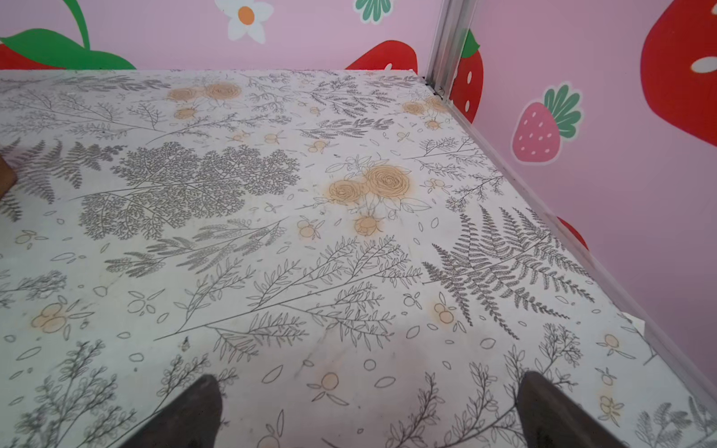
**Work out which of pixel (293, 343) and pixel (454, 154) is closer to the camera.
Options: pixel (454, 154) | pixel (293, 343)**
pixel (293, 343)

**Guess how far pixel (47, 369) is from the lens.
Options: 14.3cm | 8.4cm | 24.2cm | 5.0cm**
14.3cm

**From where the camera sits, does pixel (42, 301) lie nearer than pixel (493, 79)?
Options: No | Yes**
Yes

